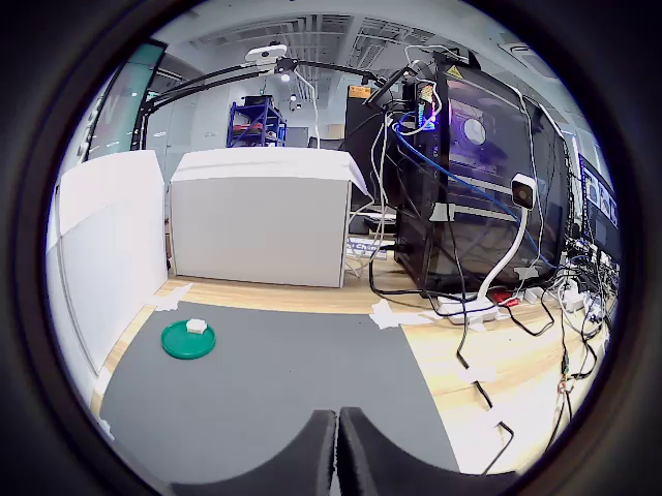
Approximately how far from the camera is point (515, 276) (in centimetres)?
51.4

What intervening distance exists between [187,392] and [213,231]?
1.031 ft

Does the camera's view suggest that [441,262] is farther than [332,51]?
No

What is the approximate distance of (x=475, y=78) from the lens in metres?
0.369

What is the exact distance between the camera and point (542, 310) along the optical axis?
430mm

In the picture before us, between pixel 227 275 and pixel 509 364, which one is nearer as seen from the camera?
pixel 509 364

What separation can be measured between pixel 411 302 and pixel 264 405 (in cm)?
31.9

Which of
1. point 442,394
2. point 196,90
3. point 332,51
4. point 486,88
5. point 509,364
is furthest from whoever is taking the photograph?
point 332,51

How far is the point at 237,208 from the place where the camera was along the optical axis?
466 mm

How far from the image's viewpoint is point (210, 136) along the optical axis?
3849 millimetres

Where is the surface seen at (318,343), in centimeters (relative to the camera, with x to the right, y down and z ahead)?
(-2.0, 11.1, 36.0)

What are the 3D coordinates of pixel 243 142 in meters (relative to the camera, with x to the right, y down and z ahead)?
(-1.380, -1.747, 3.954)

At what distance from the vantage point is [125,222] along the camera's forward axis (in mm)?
312

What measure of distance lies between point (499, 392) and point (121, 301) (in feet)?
1.739

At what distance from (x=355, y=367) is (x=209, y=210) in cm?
35.2

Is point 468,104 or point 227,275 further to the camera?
point 227,275

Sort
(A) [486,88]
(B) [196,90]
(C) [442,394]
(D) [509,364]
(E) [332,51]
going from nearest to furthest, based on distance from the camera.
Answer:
(C) [442,394] < (D) [509,364] < (A) [486,88] < (B) [196,90] < (E) [332,51]

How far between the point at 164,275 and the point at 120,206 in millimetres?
219

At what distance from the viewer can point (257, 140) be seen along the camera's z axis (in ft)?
13.064

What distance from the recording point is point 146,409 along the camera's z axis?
0.177 metres

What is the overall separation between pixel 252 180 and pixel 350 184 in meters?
0.158

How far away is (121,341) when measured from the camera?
27.1cm

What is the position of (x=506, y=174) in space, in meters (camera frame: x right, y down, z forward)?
(0.335, -0.161, 0.442)
